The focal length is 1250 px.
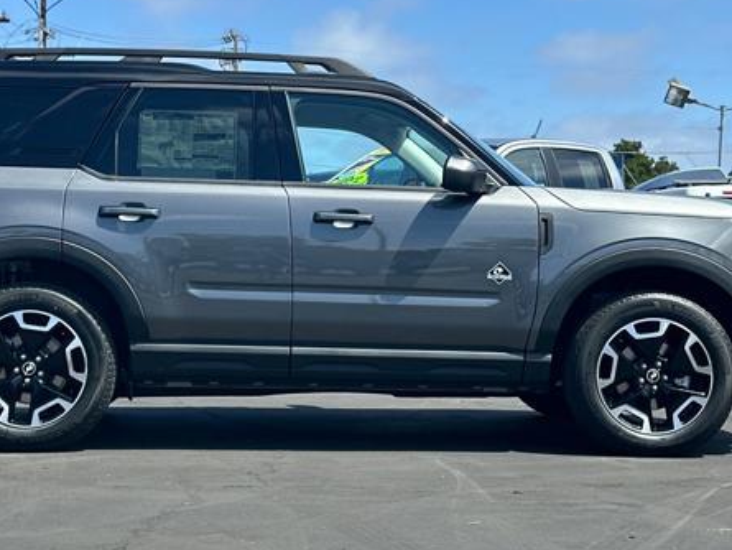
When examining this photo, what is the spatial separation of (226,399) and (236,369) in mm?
2433

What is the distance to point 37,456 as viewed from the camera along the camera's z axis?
6.49m

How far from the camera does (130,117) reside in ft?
21.8

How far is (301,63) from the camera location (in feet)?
22.7

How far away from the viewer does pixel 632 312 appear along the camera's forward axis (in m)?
6.70

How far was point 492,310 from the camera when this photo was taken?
6591mm

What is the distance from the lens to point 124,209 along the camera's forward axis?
646 cm

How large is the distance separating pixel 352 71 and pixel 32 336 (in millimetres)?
2284

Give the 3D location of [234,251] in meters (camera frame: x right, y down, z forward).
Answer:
(-0.68, -0.12, 6.48)

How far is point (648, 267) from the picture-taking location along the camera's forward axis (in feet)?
22.2

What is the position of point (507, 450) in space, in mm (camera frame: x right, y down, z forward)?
(783, 971, 7016)

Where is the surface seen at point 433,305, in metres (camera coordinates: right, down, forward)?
(0.35, 0.16, 6.56)

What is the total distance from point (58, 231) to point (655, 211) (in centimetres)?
317

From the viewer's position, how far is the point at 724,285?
678 cm

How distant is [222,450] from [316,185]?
1530mm

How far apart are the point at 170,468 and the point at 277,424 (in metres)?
1.55

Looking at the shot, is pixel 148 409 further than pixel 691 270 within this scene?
Yes

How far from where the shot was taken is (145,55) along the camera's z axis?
22.7 ft

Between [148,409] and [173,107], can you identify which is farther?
[148,409]

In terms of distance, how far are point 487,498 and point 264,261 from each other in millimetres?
1683
